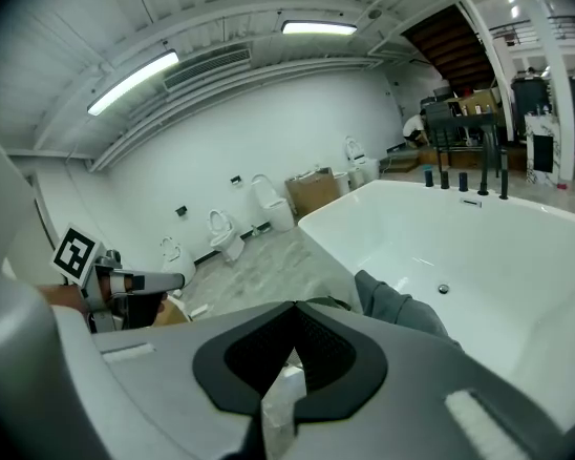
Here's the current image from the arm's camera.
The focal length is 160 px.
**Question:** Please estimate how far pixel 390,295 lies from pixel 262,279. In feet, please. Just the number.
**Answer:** 4.6

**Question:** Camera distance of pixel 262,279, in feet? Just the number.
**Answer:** 5.2

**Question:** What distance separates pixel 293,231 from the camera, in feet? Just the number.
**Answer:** 7.6

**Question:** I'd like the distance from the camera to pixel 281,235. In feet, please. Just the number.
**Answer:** 7.7

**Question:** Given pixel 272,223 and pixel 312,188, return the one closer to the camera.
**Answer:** pixel 312,188

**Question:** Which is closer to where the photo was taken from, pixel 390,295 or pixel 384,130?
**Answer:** pixel 390,295

